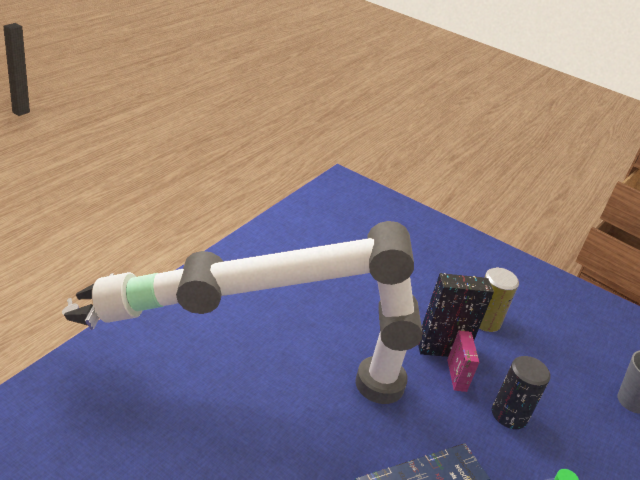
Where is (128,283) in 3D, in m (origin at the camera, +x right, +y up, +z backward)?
(-0.303, -0.069, -1.112)

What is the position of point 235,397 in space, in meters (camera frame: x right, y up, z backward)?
(-0.143, -0.266, -1.187)

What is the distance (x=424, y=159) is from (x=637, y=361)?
2.600 meters

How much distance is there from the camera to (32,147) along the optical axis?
3298 millimetres

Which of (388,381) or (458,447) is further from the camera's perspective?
(388,381)

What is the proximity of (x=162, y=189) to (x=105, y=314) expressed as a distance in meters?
2.144

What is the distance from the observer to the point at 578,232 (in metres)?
3.478

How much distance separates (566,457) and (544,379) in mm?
151

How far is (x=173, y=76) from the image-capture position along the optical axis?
415.6 cm

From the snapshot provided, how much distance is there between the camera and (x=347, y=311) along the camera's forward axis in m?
1.409

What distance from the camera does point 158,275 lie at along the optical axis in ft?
3.639

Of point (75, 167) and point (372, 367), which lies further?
point (75, 167)

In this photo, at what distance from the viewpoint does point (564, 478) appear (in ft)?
3.204

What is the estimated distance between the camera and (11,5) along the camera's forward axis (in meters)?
4.620

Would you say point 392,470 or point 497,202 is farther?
point 497,202

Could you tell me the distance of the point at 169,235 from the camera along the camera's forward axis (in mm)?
2931

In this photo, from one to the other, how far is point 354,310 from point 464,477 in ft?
1.475
